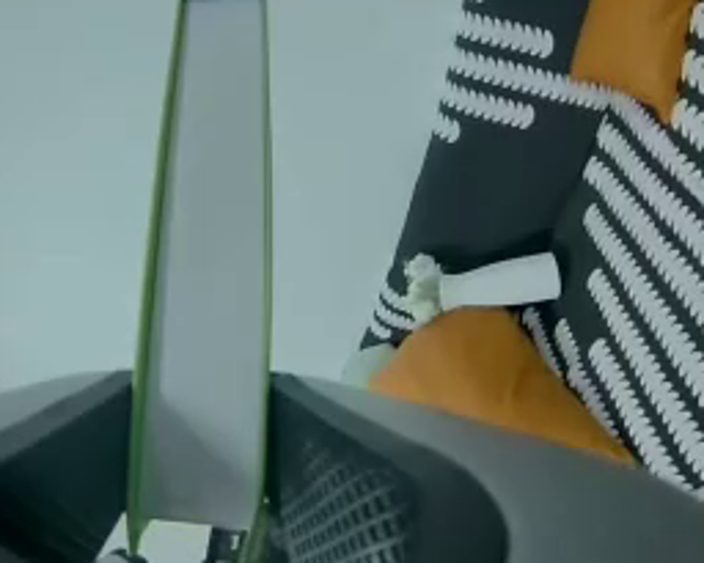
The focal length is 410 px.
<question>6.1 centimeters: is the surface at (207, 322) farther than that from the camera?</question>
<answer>yes</answer>
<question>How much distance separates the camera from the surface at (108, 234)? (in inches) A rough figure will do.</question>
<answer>Somewhere near 37 inches.</answer>
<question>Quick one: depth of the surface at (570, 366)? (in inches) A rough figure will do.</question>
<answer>I'd estimate 32 inches.</answer>
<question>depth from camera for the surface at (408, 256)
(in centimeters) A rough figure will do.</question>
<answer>Close to 101 centimeters.</answer>
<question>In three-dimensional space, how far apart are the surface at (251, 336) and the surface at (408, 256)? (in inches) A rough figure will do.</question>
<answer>Approximately 36 inches.</answer>
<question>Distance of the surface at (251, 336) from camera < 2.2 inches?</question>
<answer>no</answer>
